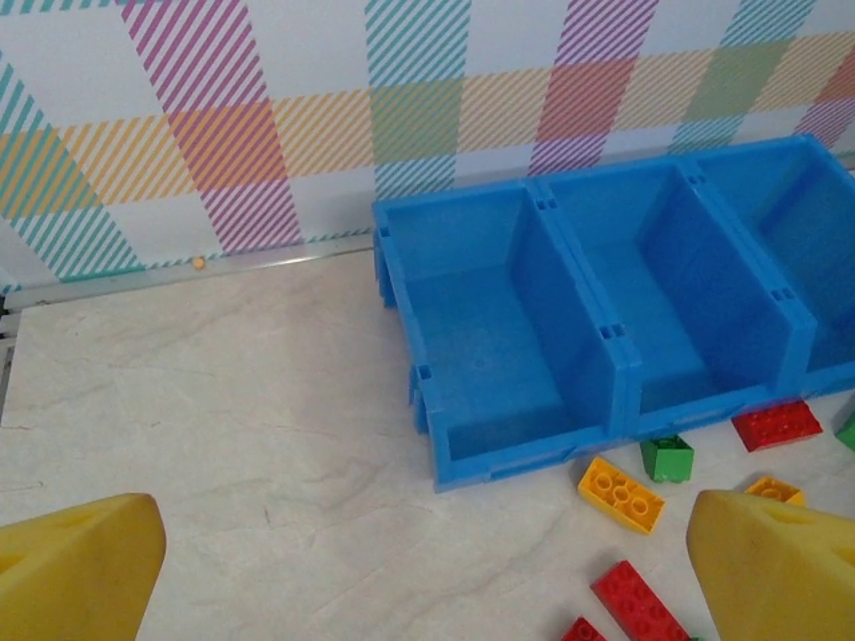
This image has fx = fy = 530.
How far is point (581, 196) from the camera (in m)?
0.508
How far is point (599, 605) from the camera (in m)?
0.399
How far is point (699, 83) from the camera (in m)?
0.549
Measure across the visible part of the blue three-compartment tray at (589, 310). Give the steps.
Real span: about 24.7 cm
Opposite edges: (605, 167), (648, 436)
Span in the image = sqrt((648 - 605)^2 + (436 - 167)^2) = 272 px
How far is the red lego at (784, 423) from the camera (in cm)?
46.7
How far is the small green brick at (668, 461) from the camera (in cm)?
43.1
